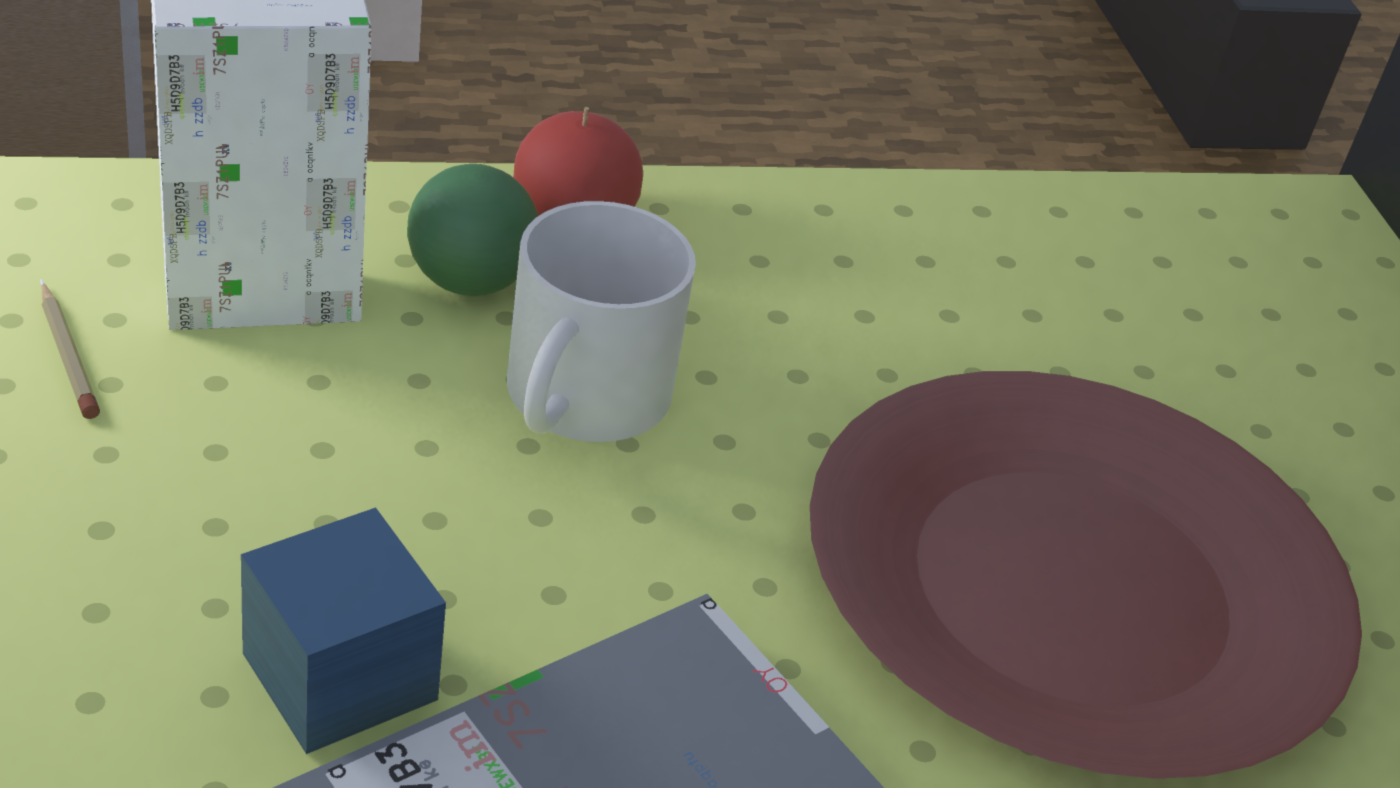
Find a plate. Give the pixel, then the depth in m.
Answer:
(1085, 574), 0.887 m

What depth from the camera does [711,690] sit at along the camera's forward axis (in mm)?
784

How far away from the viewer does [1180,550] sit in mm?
909

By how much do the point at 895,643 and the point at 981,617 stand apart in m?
0.057

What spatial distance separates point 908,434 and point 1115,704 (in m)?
0.170

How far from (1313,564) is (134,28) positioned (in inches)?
59.53

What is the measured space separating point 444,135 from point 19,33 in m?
0.884

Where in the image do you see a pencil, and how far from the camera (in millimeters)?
[69, 354], 896 millimeters

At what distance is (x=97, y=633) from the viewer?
0.784m

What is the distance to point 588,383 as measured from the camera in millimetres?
890

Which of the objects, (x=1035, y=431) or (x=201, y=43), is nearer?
(x=201, y=43)

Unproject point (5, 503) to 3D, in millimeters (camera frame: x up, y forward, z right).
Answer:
(-47, 831, -301)

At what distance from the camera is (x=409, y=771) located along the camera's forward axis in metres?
0.733

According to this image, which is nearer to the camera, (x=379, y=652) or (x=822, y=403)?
(x=379, y=652)

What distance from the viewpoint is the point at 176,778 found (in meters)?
0.736

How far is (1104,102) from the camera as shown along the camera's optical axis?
295.2cm

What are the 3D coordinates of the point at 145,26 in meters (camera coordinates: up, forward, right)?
(0.522, 2.729, -0.788)

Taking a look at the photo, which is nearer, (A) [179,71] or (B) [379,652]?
(B) [379,652]

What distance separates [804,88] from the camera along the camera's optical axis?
285.7 centimetres
